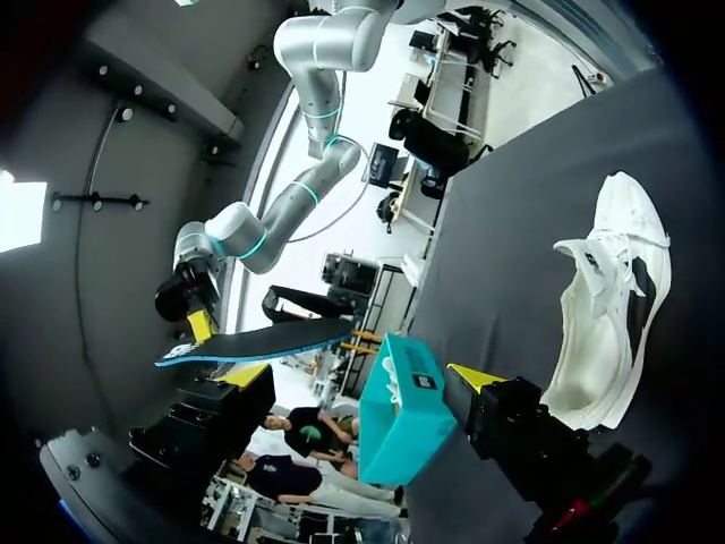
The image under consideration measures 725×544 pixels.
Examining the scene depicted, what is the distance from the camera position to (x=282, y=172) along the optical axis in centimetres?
301.3

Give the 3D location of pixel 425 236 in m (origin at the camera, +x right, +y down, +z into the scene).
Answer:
(0.887, -0.570, 3.181)

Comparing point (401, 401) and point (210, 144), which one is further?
point (210, 144)

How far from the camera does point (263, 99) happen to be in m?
2.440

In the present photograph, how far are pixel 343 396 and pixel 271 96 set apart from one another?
171.87 inches

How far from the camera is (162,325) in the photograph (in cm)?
237.1

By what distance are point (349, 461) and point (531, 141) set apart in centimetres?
253.8

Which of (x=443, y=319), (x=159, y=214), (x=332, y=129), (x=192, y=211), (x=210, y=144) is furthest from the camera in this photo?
(x=192, y=211)

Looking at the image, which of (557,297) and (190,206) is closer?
(557,297)

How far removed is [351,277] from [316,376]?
178.9 cm

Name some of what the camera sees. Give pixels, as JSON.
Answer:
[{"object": "sneaker", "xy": [612, 305]}]

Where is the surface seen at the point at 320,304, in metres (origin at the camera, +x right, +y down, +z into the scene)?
(-0.427, 0.278, 2.468)

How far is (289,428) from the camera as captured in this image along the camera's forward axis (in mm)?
2021

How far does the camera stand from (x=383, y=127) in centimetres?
289.7

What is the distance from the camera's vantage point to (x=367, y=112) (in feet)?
9.358

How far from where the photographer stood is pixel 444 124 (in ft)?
8.714

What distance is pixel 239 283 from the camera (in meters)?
3.006

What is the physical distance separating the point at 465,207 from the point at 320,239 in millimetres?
2639
